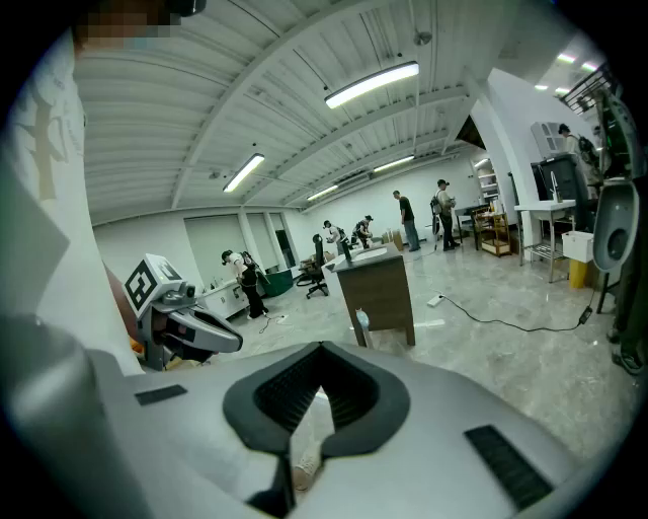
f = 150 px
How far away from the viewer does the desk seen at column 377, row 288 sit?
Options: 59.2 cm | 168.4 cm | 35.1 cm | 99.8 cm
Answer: 99.8 cm
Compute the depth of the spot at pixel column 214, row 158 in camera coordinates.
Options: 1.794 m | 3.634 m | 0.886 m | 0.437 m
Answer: 1.794 m
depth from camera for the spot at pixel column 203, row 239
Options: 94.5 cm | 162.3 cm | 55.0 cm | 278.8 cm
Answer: 278.8 cm
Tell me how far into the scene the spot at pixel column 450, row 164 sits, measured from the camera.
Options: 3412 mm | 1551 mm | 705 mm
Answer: 3412 mm
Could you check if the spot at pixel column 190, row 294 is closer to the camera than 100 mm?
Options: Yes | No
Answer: No
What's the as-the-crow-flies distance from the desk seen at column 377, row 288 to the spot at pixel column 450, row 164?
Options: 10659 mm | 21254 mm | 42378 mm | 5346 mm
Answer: 5346 mm
